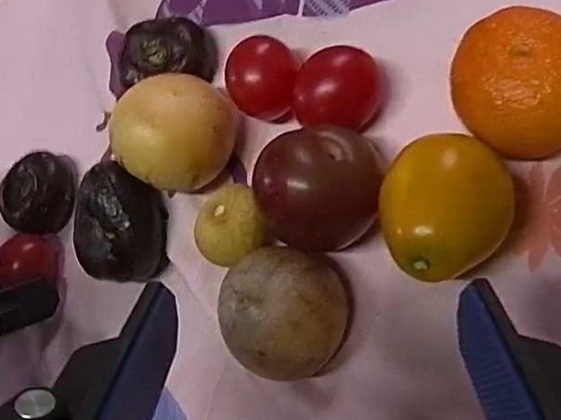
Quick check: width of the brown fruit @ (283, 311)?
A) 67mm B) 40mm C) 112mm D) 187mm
B

